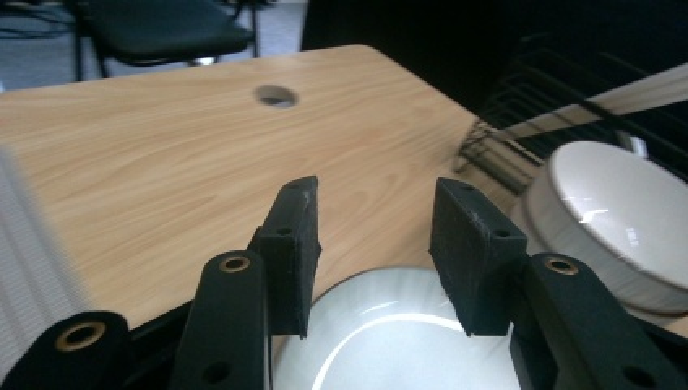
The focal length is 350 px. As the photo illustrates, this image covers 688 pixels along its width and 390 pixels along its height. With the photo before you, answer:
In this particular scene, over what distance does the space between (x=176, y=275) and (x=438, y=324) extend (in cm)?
17.4

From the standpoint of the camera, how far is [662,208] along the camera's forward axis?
0.676ft

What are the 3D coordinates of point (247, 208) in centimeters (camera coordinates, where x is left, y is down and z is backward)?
(7.7, 1.0, -28.0)

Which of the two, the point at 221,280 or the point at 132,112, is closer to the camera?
the point at 221,280

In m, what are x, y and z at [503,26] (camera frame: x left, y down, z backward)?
(-0.525, -0.556, -1.151)

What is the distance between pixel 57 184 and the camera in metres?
0.250

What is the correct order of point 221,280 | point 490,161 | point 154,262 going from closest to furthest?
point 221,280
point 154,262
point 490,161

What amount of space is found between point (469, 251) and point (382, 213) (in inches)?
9.19

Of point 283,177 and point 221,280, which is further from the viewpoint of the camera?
point 283,177

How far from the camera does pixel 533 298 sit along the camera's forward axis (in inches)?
2.59

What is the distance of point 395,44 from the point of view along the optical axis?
1.466 metres

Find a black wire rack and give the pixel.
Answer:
(537, 106)

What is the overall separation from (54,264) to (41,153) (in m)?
0.106

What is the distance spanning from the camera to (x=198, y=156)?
0.306 meters

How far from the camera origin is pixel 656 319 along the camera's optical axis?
0.619 ft

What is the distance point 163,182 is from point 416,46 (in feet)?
4.390

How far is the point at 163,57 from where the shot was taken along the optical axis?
0.794 m

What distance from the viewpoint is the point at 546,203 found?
0.208 m
